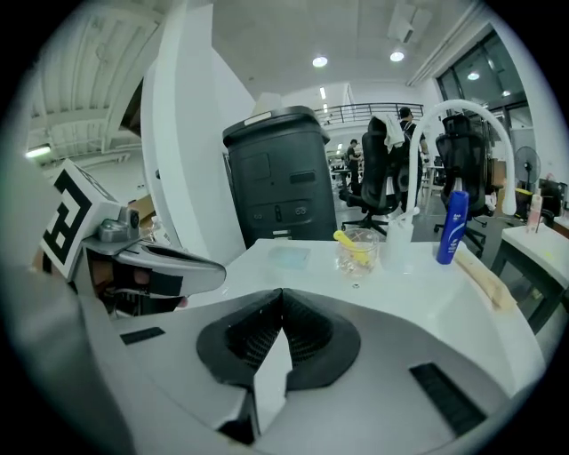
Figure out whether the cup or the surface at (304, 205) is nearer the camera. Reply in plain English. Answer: Looking at the surface at (304, 205) and the cup, what sits nearer the lens is the cup.
